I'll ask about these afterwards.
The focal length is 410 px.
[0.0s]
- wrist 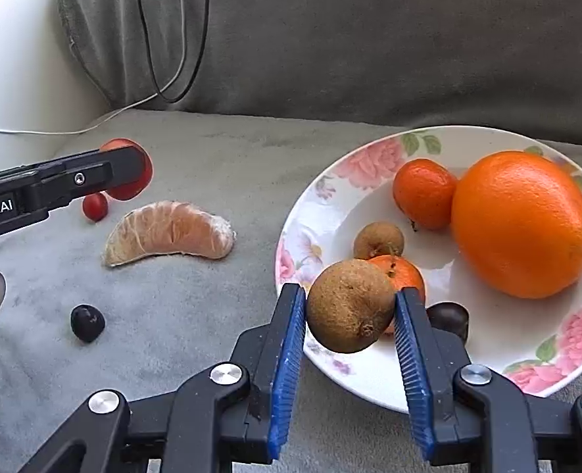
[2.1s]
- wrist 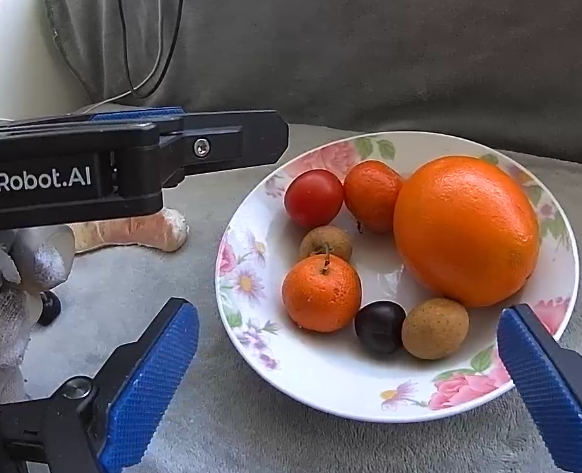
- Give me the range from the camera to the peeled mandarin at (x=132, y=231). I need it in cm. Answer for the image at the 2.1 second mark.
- About 27.3 centimetres
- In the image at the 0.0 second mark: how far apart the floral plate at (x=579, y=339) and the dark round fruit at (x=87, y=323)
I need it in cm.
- About 27.6 centimetres
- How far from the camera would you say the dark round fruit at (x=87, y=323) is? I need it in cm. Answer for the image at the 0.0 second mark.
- About 24.1 centimetres
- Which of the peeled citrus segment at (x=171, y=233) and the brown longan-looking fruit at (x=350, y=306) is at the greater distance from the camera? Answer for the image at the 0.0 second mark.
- The peeled citrus segment
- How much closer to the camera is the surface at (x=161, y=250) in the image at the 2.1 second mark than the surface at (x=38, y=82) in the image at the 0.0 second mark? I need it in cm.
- 14.6 centimetres
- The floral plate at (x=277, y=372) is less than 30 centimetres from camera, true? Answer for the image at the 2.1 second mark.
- Yep
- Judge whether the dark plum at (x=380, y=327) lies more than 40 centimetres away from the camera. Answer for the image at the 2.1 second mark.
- Nope
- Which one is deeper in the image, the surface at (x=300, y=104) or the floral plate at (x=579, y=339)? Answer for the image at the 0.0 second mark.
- The surface at (x=300, y=104)
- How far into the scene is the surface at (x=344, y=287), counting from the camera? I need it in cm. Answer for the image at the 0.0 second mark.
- About 11.5 centimetres
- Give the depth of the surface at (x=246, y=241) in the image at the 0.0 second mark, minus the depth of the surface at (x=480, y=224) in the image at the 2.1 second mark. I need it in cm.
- 11.6 centimetres
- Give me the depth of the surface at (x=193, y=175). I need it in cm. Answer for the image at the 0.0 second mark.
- About 33.0 centimetres
